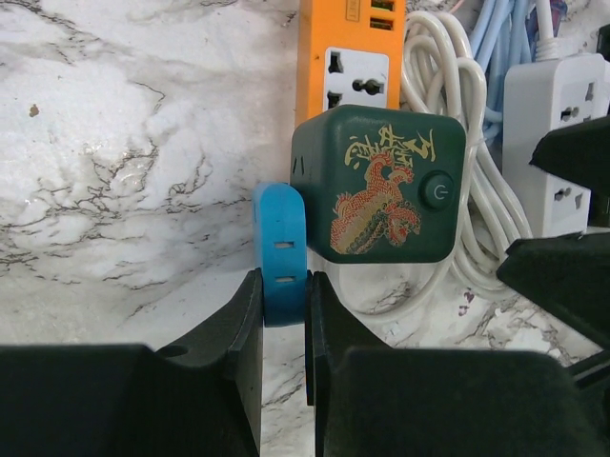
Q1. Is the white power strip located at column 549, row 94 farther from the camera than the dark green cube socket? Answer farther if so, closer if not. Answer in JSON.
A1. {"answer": "farther"}

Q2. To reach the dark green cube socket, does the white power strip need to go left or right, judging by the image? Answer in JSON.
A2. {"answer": "left"}

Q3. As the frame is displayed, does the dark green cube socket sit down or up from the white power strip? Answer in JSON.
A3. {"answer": "down"}

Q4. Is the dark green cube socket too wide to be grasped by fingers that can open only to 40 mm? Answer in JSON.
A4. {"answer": true}

